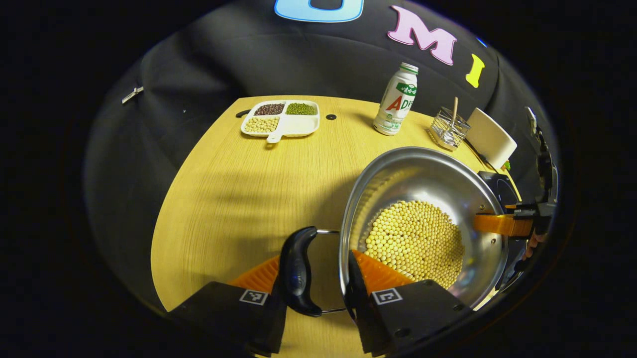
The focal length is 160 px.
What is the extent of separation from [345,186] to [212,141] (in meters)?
0.287

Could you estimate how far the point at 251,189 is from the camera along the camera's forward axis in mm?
215

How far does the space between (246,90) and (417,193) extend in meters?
0.577

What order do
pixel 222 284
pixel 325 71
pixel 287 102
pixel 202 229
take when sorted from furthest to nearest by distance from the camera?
pixel 325 71 → pixel 287 102 → pixel 202 229 → pixel 222 284

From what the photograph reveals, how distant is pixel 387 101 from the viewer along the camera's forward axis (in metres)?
0.274

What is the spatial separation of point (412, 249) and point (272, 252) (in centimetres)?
18.2

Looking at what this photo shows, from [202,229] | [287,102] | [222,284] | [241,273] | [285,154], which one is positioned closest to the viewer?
[222,284]

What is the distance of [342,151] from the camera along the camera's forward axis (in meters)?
0.280

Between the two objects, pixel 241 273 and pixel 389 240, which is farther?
pixel 389 240

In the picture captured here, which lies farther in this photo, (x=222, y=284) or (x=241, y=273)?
(x=241, y=273)

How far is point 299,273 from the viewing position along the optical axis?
0.300 feet

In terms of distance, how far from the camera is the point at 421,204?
217 mm

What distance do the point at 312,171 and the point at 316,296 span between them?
0.198m

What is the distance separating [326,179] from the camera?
0.238m

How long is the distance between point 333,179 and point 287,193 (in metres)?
0.072

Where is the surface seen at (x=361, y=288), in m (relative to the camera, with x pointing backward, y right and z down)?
(-0.075, 0.026, 0.074)

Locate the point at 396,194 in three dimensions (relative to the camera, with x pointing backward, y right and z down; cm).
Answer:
(-21.4, 11.6, 2.1)

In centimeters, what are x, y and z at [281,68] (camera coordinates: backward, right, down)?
(-37.3, -11.5, -40.8)

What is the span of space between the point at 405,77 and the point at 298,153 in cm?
27.7

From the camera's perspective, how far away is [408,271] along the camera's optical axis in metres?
0.152

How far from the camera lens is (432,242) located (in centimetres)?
17.9

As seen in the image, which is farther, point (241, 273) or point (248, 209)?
point (248, 209)

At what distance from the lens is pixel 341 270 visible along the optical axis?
0.095m
